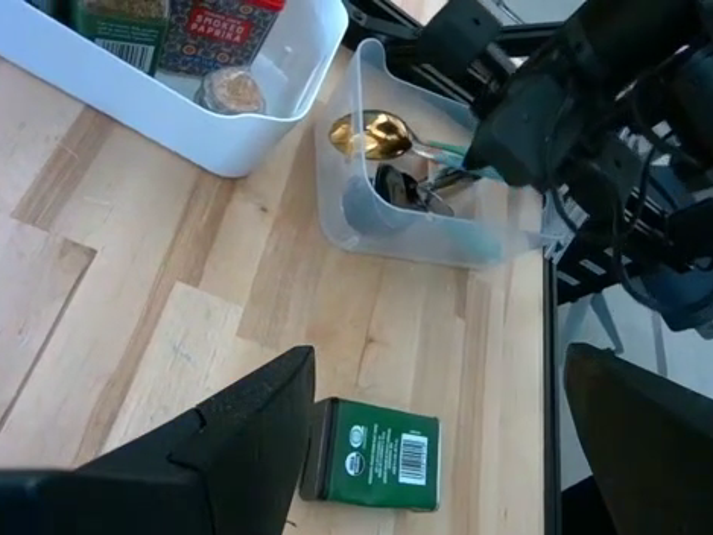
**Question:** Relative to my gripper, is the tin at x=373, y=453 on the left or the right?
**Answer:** Left.

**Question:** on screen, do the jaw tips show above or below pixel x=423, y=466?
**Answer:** Above.

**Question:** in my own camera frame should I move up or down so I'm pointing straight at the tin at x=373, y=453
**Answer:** Down.

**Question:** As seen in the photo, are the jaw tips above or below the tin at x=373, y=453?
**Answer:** Above.

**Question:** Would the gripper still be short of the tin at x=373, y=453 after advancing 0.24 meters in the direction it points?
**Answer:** No.

